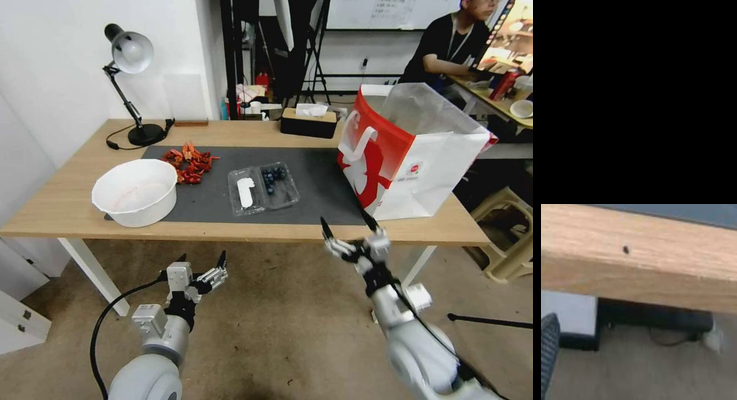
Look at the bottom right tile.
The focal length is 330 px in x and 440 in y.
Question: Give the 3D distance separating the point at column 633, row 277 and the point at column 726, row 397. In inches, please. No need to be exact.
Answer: It's about 39 inches.

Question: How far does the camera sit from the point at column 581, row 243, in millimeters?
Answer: Estimated at 203 millimeters.

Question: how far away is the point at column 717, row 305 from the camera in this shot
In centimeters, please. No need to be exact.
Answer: Somewhere near 21 centimeters.

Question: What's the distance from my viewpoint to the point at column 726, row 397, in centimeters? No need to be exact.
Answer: Close to 111 centimeters.

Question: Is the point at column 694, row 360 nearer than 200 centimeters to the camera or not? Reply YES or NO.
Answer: YES.

